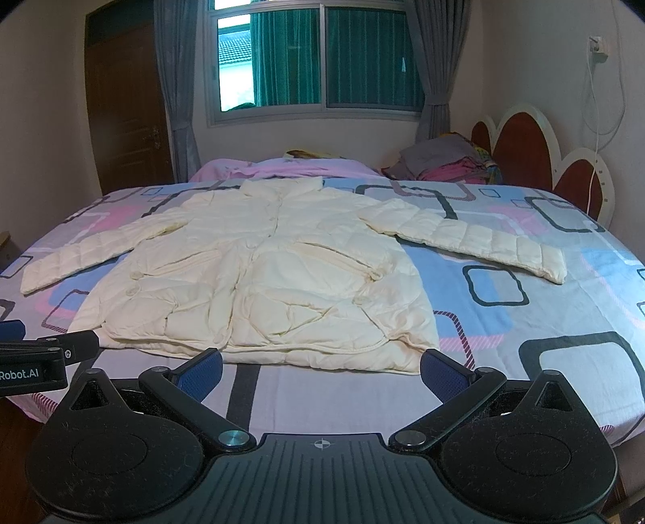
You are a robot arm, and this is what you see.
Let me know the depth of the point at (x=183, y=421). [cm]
6.2

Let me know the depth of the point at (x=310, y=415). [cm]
25.8

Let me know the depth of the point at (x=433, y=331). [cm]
31.3

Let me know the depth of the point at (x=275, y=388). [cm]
28.3

